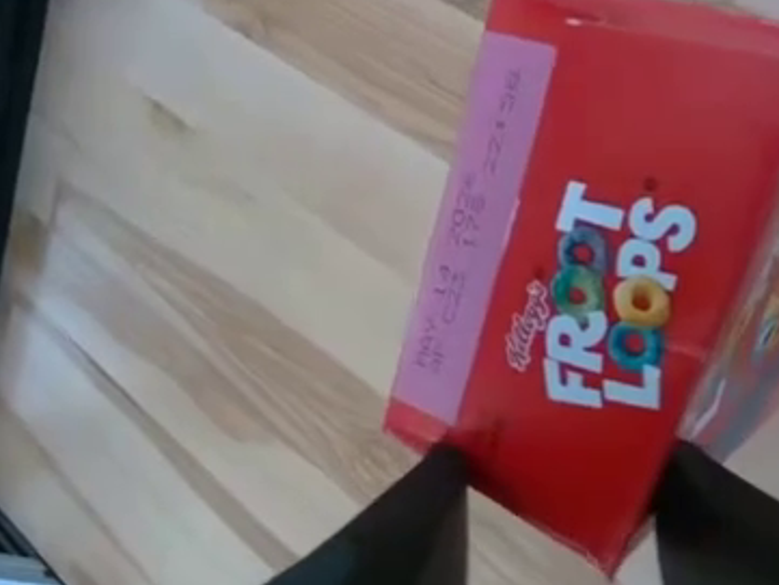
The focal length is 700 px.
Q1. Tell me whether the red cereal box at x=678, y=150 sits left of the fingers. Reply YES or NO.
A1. NO

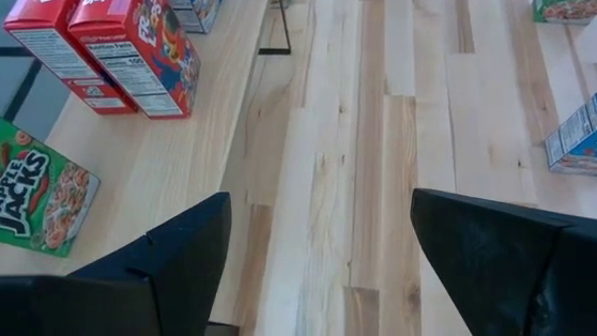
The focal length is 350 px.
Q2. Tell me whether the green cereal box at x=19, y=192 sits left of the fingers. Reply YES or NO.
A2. YES

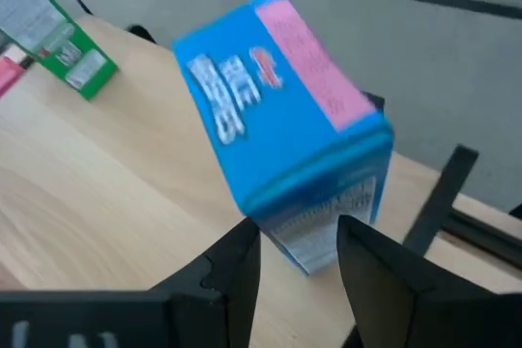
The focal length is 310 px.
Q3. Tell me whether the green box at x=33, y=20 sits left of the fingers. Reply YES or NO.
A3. YES

